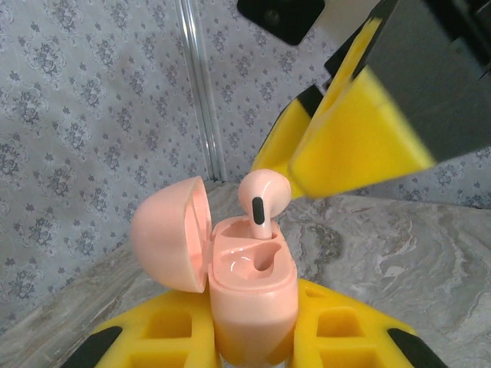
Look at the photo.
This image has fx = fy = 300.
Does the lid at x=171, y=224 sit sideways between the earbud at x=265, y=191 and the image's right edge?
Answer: no
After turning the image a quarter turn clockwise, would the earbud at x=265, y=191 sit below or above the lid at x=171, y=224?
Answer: below
